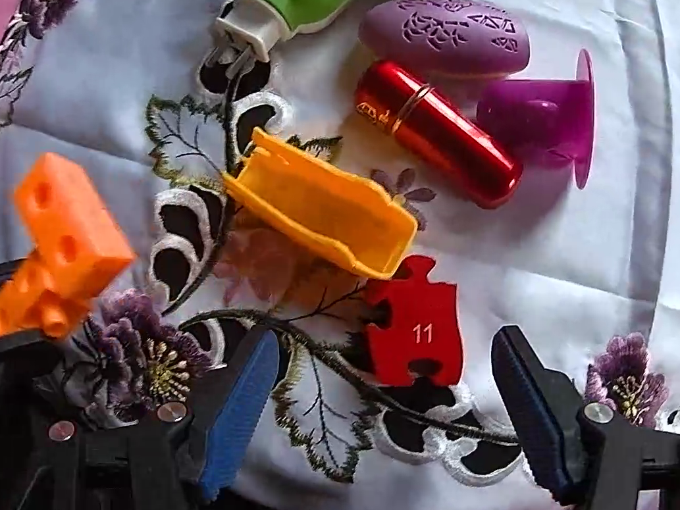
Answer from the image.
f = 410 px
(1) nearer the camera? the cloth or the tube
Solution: The tube
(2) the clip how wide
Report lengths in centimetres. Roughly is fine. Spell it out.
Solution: Three centimetres
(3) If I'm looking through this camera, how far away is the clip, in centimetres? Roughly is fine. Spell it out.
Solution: Fourteen centimetres
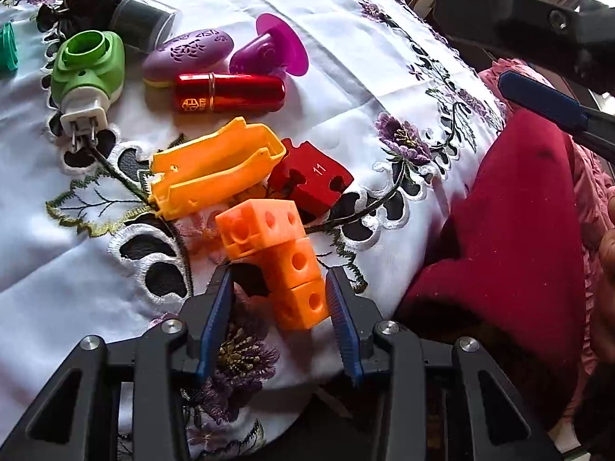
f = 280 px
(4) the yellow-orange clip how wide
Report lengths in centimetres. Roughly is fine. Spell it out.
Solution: Four centimetres
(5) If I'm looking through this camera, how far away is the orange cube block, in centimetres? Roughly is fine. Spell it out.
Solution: Twelve centimetres
